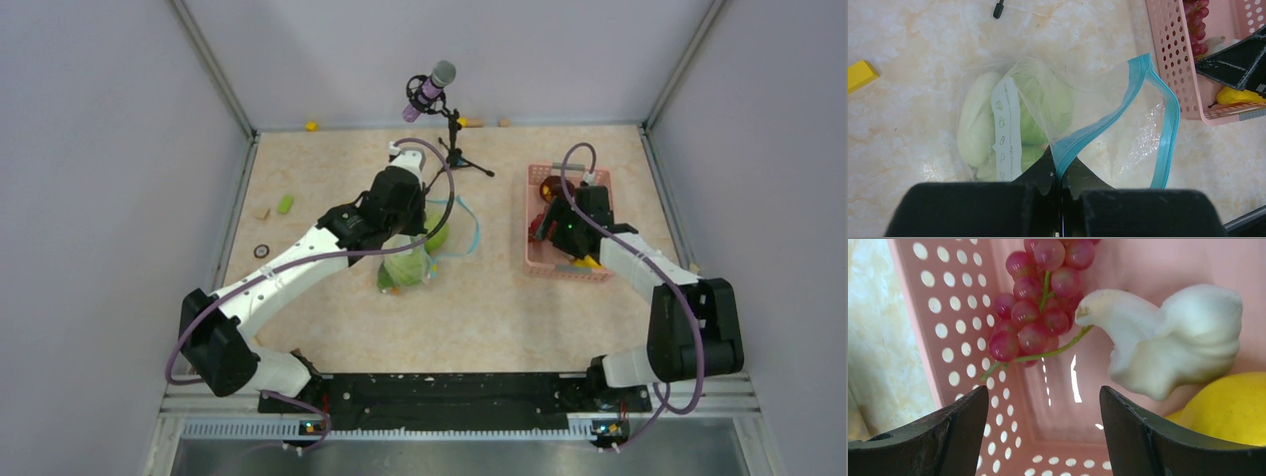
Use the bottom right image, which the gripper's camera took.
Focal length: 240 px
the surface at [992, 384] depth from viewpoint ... 0.17 metres
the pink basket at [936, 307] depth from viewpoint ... 0.13 metres
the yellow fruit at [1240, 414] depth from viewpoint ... 0.11 metres
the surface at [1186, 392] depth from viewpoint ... 0.17 metres
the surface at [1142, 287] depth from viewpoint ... 0.16 metres
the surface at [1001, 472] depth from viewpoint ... 0.18 metres
